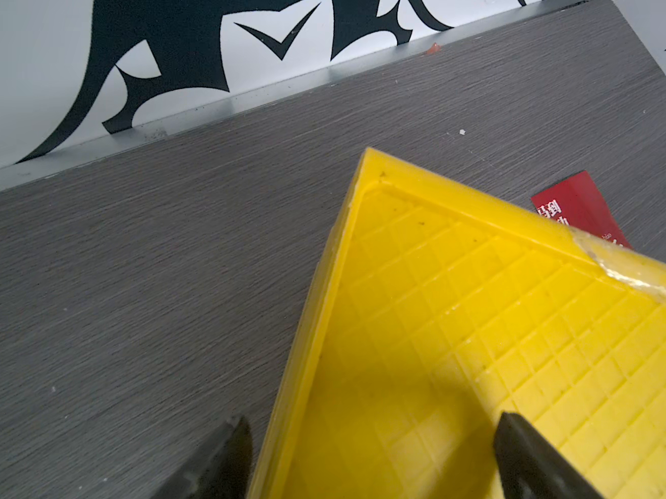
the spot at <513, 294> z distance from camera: 0.104 meters
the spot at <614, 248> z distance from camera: 0.109 meters
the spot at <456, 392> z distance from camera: 0.093 meters
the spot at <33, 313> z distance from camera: 0.290 meters
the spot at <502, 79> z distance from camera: 0.424 meters
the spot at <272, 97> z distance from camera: 0.382 meters
